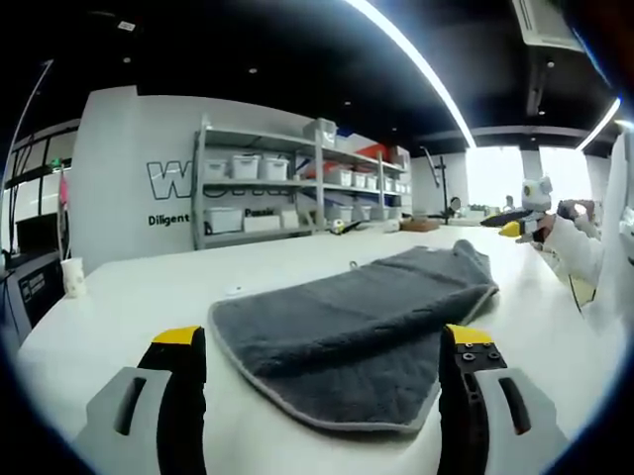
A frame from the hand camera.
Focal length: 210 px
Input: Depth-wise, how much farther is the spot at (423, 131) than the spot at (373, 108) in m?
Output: The gap is 0.91 meters.
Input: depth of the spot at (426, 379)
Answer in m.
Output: Somewhere near 0.13 meters.
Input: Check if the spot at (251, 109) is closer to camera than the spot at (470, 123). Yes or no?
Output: yes
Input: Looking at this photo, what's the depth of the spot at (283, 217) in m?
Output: Estimated at 2.61 meters.
